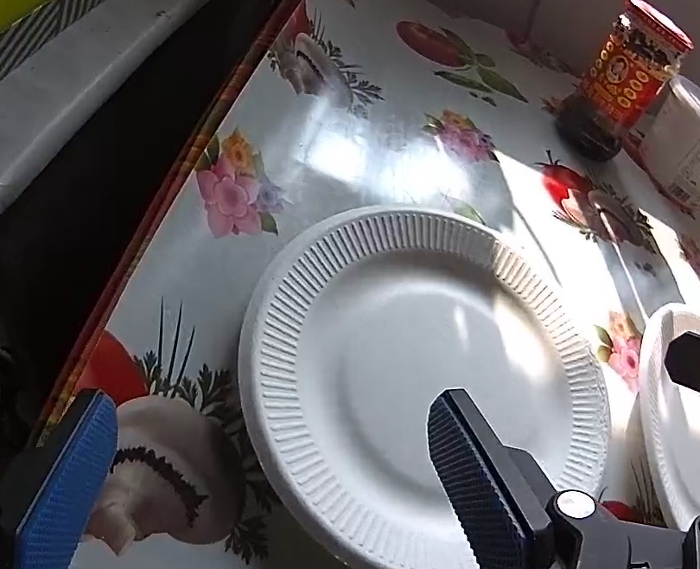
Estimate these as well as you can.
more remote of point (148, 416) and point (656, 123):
Point (656, 123)
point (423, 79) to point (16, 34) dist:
288 mm
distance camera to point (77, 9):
287 mm
